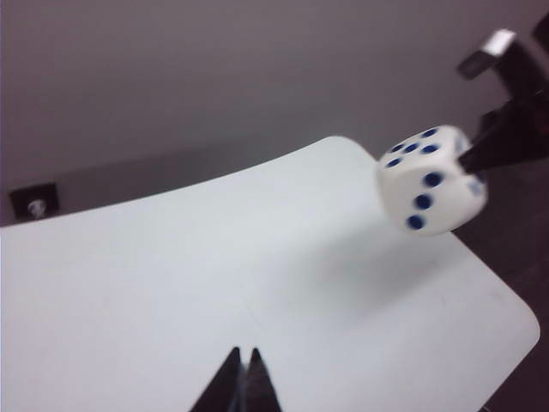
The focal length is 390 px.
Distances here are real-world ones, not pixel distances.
distance pixel [54, 324] to pixel [502, 27] - 159.3 centimetres.
pixel [502, 27] z distance from camera - 137.5 centimetres.
pixel [431, 170] depth value - 36.3 centimetres.
